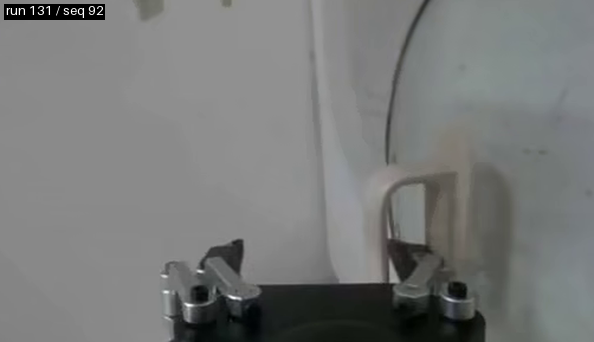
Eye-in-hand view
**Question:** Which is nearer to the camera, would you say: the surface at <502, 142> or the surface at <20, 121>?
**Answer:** the surface at <502, 142>

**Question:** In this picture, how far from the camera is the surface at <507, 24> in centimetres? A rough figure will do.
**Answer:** about 18 cm

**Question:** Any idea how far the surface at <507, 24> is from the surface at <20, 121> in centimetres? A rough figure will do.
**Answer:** about 64 cm

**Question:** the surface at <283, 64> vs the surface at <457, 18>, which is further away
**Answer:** the surface at <283, 64>

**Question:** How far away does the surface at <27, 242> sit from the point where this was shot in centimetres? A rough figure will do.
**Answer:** about 61 cm

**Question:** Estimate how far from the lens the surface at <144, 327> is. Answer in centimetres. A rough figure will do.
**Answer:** about 68 cm

